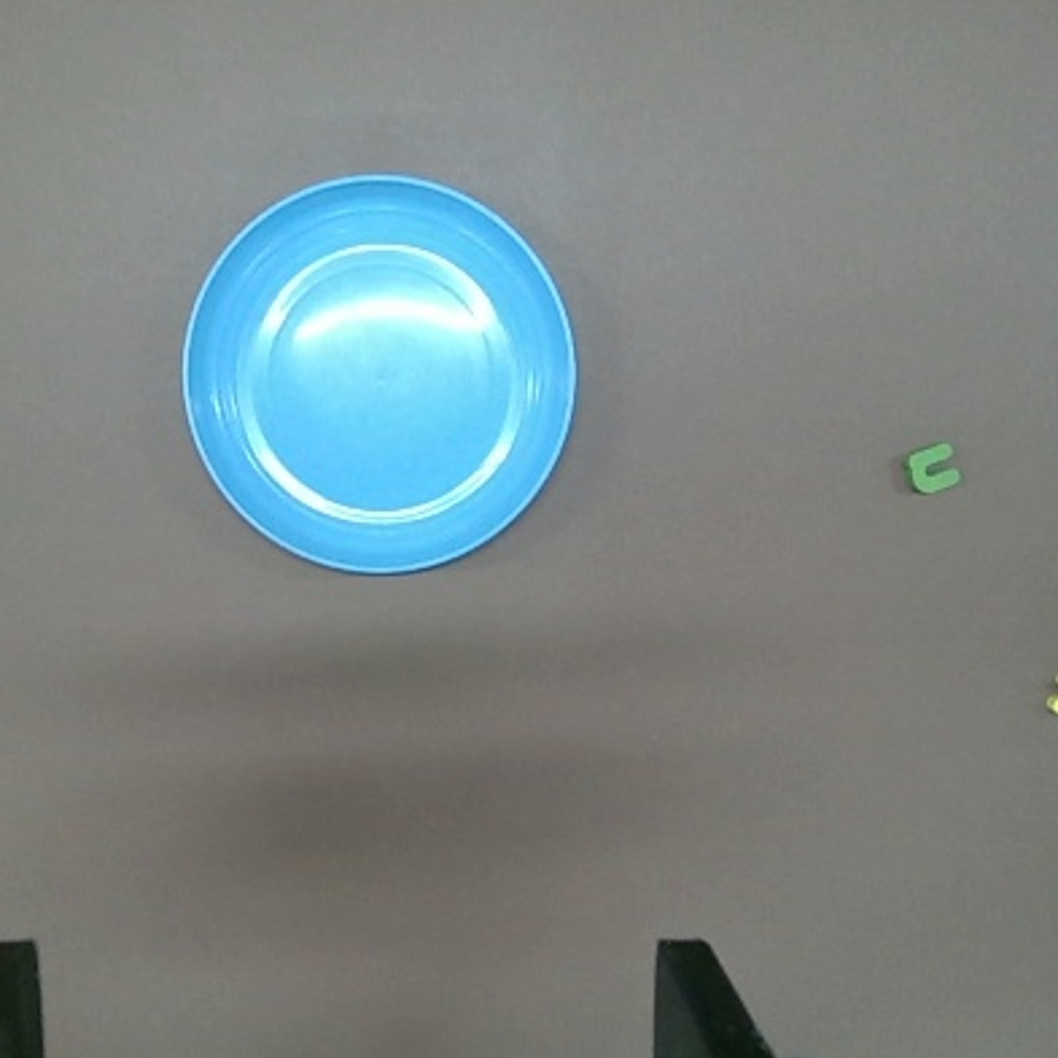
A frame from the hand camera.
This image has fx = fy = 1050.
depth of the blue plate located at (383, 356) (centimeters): 54.3
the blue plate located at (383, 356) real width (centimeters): 19.7
